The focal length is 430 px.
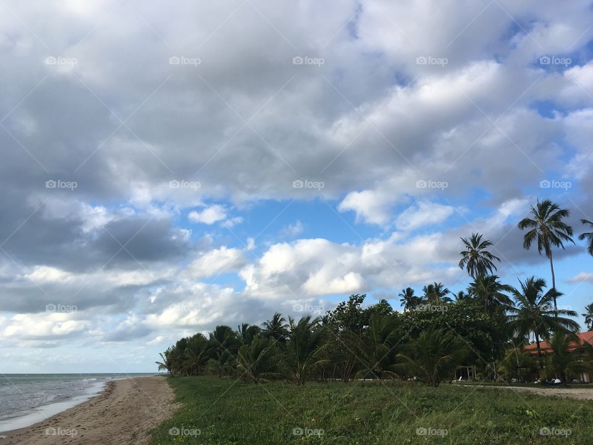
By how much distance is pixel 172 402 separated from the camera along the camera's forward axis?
24.6 metres

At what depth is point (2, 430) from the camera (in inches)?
764

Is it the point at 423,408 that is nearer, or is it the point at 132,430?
the point at 423,408

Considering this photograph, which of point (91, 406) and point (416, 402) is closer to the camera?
point (416, 402)

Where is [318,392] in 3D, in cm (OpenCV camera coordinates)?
(84, 653, 1656)

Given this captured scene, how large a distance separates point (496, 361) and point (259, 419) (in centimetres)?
3129

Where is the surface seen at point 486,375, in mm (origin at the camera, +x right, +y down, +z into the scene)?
(17463, 14056, 39656)

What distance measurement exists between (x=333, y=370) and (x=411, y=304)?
44943 millimetres

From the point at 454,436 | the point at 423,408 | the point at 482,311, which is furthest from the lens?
the point at 482,311

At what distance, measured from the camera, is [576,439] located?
8102 millimetres

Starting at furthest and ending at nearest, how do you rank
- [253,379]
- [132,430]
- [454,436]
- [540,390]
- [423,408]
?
[253,379] > [540,390] > [132,430] > [423,408] > [454,436]

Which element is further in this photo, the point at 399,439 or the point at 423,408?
the point at 423,408

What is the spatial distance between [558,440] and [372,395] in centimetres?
657

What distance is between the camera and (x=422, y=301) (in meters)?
65.1

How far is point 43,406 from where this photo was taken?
3322 cm

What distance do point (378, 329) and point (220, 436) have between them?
647 inches

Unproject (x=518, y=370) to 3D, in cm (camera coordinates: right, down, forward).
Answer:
(1818, 1211, 3531)

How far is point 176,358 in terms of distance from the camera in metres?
58.8

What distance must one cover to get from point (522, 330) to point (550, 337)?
2.23 metres

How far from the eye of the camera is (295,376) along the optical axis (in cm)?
2522

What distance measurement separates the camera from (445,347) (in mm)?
22641

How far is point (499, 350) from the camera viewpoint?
122 feet

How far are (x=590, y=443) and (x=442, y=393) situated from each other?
7.52 meters
